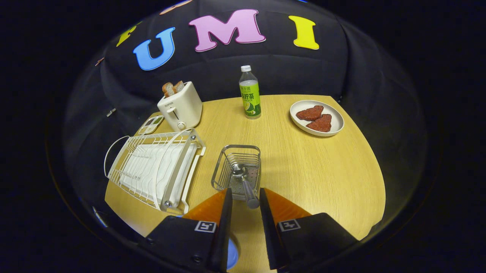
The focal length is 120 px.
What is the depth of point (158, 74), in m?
0.476
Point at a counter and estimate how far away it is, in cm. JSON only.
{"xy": [303, 170], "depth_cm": 25.0}
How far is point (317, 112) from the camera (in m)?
0.377
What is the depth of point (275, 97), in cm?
53.6
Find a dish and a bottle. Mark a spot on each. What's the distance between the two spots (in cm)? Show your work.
Dish: pixel (317, 117), depth ≈ 36.1 cm
Bottle: pixel (249, 93), depth ≈ 34.9 cm
Difference across the image ≈ 23.9 cm
Depth difference = 36.1 - 34.9 = 1.2 cm
Straight-line distance = √(difference across the image² + depth difference²) = √(23.9² + 1.2²) = 23.9 cm
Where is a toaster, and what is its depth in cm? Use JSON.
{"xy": [180, 106], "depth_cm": 35.9}
